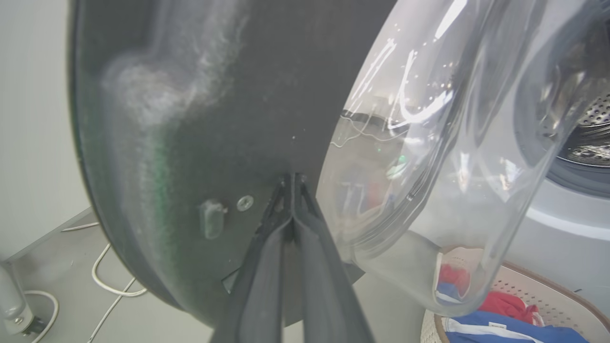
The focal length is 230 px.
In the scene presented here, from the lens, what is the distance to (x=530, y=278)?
44.1 cm

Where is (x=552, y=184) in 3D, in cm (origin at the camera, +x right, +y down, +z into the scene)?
(45.7, 3.7, 40.5)

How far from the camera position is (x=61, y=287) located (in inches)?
22.16

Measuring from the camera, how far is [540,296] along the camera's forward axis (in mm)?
440

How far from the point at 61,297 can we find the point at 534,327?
1.026 metres

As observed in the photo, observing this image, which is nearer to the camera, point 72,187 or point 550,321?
point 550,321

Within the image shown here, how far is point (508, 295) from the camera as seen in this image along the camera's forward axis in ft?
1.553

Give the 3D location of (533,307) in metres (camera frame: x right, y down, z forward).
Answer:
(0.440, 0.272, 0.414)

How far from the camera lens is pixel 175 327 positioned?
1.661ft

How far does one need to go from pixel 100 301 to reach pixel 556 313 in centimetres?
100.5

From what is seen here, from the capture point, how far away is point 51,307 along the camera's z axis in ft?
1.687

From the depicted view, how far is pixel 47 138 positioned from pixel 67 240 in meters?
0.317

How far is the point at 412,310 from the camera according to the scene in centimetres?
52.5

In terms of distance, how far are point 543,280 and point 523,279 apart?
0.032m

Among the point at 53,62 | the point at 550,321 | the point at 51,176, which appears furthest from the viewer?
the point at 51,176

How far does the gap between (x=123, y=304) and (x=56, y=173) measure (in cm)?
42.8

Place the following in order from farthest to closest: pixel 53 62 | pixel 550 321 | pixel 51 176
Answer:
pixel 51 176 → pixel 53 62 → pixel 550 321

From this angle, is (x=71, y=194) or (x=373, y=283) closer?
(x=373, y=283)

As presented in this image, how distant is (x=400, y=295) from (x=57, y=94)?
39.16 inches

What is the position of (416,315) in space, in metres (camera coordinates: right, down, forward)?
(0.256, 0.343, 0.516)

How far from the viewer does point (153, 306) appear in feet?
1.761

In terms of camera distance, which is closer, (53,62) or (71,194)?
(53,62)

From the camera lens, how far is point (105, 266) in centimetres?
61.4
